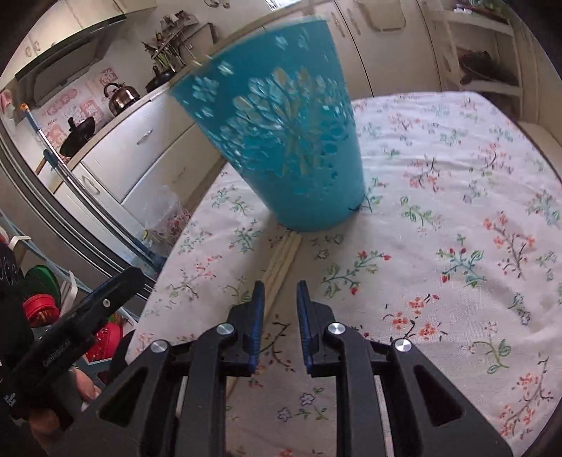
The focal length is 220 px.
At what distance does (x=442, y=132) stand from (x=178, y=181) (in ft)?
4.339

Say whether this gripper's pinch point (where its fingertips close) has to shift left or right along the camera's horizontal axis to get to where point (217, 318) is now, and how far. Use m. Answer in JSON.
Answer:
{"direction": "left", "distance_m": 0.057}

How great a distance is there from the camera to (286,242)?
196 mm

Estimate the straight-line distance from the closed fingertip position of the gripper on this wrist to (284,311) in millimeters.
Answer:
33

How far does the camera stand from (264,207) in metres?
0.246

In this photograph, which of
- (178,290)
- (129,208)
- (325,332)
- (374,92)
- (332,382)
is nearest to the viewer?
(325,332)

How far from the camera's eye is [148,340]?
0.187 m

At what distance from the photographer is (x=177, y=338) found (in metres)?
0.176

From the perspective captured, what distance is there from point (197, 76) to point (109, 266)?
1.993 feet

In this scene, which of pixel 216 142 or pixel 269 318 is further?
pixel 269 318

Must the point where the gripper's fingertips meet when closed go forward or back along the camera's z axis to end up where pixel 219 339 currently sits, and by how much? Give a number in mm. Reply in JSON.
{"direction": "back", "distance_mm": 58}

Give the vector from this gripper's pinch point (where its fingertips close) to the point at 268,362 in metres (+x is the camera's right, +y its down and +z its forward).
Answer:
(-0.010, 0.052, 0.003)

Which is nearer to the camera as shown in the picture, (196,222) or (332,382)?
(332,382)

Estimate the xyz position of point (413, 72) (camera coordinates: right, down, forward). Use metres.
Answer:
(0.610, -0.750, 0.634)

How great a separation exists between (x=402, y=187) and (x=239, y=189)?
0.210m

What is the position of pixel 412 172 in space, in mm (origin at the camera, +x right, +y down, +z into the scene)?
(131, -63, 180)

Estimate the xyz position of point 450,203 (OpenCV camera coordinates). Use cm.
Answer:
(14.5, -2.7, 14.1)

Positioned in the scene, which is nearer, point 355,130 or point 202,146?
point 355,130

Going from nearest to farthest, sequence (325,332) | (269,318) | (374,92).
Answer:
(325,332) < (269,318) < (374,92)

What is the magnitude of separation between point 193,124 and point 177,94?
1.448 meters

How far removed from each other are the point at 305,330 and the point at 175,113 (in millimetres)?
1501

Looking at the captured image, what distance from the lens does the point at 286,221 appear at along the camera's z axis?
7.78 inches

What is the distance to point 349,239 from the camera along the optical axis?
17.0cm

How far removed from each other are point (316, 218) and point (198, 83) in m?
0.134

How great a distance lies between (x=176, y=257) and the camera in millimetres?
260

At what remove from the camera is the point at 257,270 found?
0.192m

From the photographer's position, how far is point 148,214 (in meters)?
0.879
